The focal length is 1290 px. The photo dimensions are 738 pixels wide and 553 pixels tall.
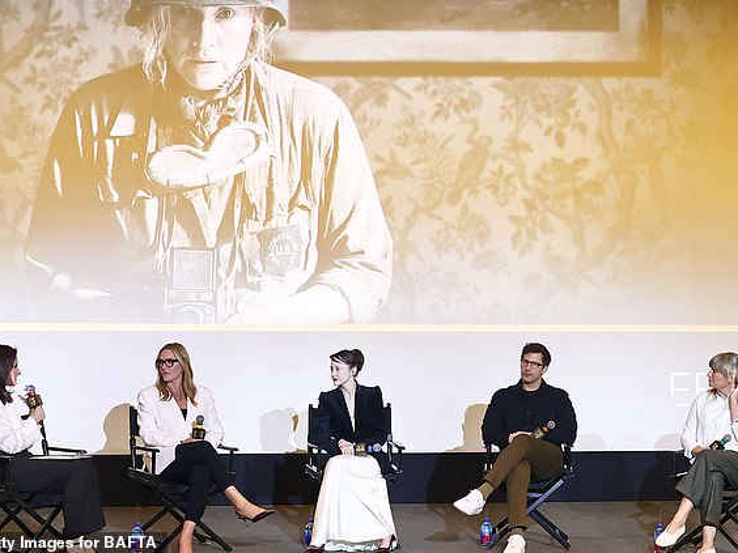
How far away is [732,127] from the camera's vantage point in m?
7.51

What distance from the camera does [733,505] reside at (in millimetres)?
6025

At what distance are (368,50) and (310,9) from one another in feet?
1.31

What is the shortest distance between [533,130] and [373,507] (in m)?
2.53

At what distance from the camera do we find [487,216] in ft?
24.3

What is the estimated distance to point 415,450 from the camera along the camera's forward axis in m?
7.35

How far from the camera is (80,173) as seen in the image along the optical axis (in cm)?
719

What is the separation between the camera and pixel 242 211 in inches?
286

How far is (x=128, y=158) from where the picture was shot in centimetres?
722

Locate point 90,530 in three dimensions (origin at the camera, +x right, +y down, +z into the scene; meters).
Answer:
(-1.20, 1.09, 5.54)

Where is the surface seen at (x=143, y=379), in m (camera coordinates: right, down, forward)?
(-1.26, 0.58, 7.20)

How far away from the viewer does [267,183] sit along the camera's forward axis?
7.28 meters

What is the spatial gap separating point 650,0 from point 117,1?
10.0 ft

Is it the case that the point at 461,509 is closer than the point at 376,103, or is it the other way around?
the point at 461,509

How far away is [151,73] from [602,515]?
350cm

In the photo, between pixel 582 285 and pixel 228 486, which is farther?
pixel 582 285

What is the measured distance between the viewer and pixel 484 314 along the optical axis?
24.2ft

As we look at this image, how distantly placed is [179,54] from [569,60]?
223 centimetres

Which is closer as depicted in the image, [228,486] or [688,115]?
[228,486]

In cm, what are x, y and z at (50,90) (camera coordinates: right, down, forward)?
(-177, -104, 717)

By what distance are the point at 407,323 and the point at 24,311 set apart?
214cm
